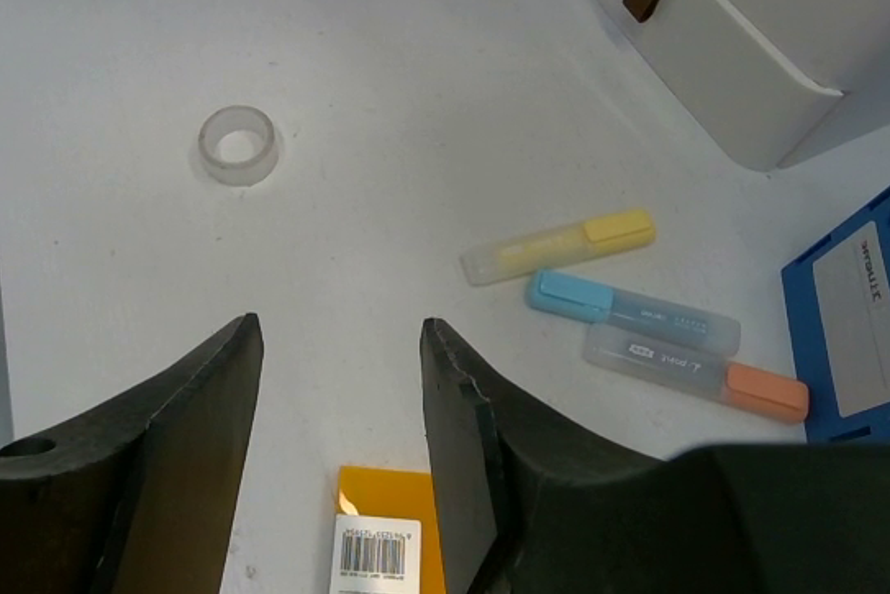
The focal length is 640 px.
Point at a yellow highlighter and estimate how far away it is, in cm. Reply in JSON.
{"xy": [608, 235], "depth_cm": 38.0}
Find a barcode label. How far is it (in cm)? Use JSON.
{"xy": [364, 552], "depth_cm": 30.7}
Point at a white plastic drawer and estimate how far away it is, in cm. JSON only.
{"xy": [758, 105], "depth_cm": 38.7}
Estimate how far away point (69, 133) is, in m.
0.437
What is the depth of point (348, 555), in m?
0.306
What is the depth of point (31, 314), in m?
0.378
